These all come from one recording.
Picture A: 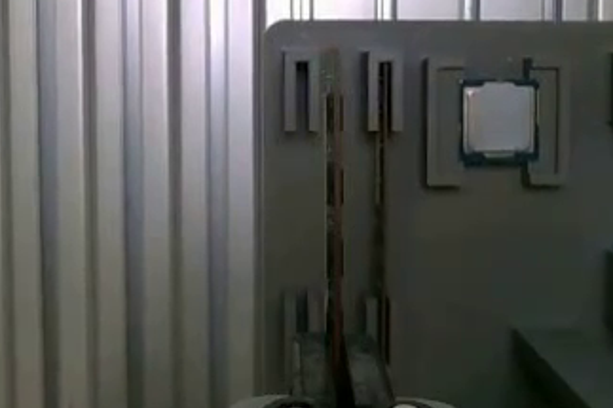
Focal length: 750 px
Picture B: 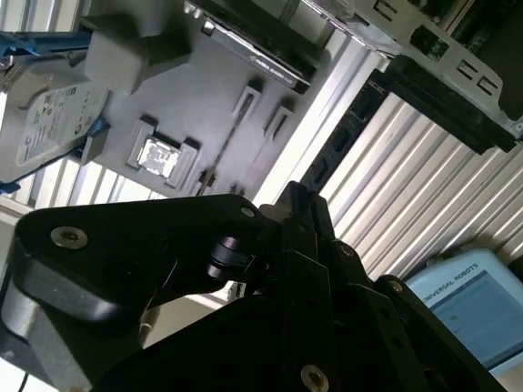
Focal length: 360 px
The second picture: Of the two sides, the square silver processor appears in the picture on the left.
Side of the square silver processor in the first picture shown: right.
